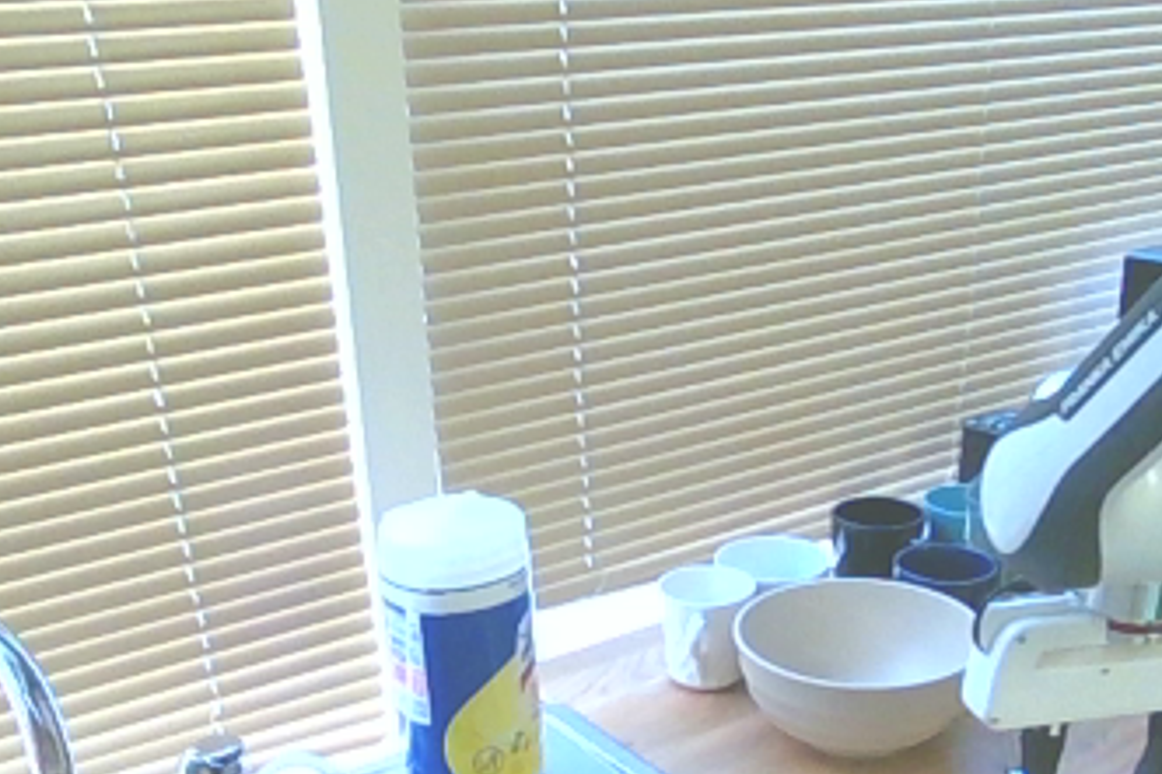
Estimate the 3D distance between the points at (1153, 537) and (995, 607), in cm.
15.1
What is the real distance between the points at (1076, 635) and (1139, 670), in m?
0.055
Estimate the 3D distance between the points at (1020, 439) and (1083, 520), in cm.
5.5
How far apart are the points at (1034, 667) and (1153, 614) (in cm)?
7.4
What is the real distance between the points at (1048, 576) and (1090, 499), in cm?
5.5
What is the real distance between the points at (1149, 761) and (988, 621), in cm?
17.4
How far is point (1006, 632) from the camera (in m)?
0.826
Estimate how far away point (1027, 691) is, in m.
0.843
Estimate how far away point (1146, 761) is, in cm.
90.9
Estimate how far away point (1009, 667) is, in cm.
83.4
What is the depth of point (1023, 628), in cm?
82.6
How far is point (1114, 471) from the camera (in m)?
0.642
